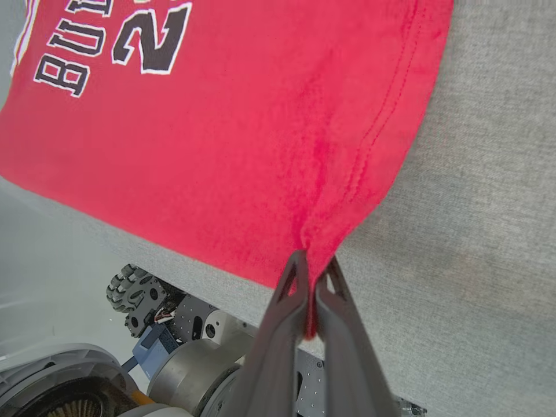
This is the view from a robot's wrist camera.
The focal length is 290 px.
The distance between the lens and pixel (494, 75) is 128 mm.
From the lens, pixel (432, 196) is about 143 mm away.
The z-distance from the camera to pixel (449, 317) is 138 mm.
